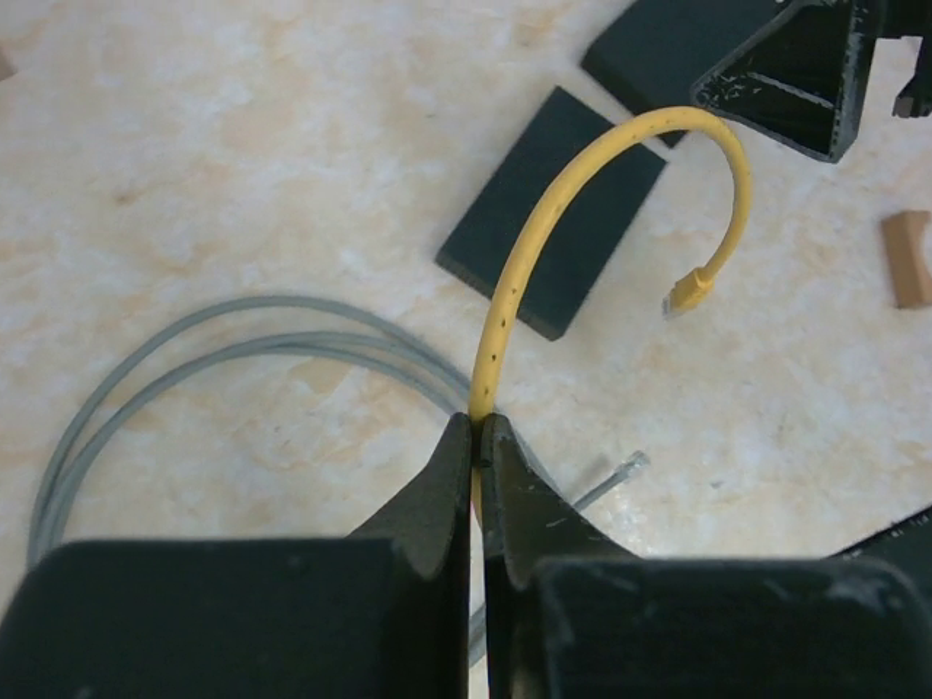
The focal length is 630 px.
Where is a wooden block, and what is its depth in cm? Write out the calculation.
Location: (918, 291)
Endpoints: (903, 213), (924, 306)
Size in the image = √((924 - 903)² + (306 - 213)²) = 95 px
Real size ≈ 7.5 cm
Depth = focal length · real size / size in the image = 630 · 7.5 / 95 = 49.7 cm
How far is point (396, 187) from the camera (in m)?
0.441
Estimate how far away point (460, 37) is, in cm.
47.4
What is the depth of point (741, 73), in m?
0.273
